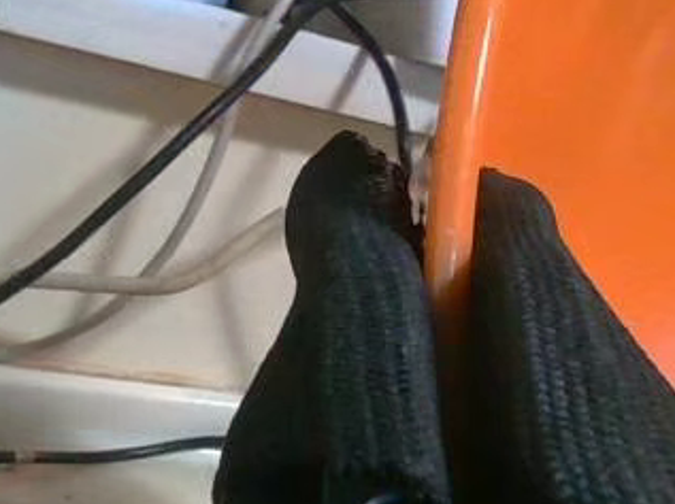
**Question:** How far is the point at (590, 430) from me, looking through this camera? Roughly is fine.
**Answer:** The point at (590, 430) sits about 6 cm away.

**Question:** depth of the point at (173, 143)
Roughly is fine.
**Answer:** Somewhere near 34 cm.

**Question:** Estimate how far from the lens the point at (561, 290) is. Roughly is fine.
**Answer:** Roughly 7 cm.

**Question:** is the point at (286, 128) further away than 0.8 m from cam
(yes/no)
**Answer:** no

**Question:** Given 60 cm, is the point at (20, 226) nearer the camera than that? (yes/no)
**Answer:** yes

